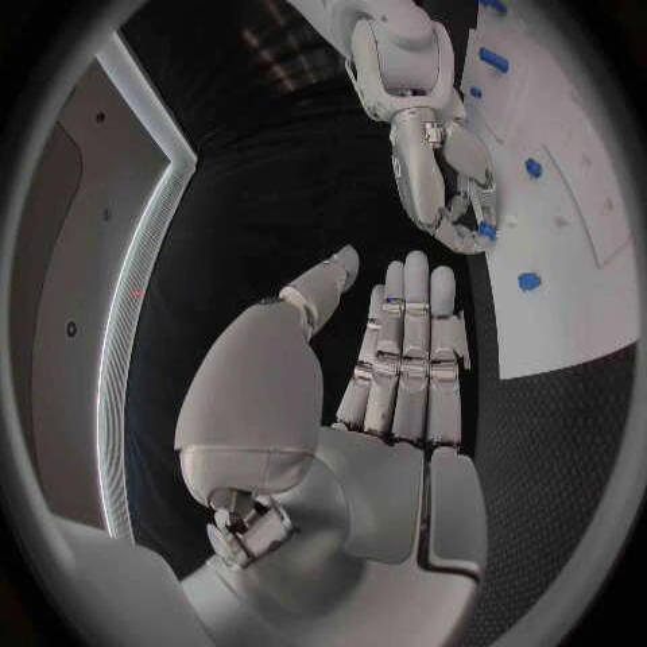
(1) Give the 3D distance separating pixel x=483, y=364 and pixel x=223, y=162. No need to be exact. Don't use digits.
Solution: sixty-nine inches
(2) What's the length of the vector from pixel x=276, y=188 to pixel x=274, y=213? No need to be exact. Don't use digits.
Solution: six inches
(3) how far away is pixel x=483, y=364 from the camera in this shot
No need to be exact. Don't use digits.
Solution: nine inches
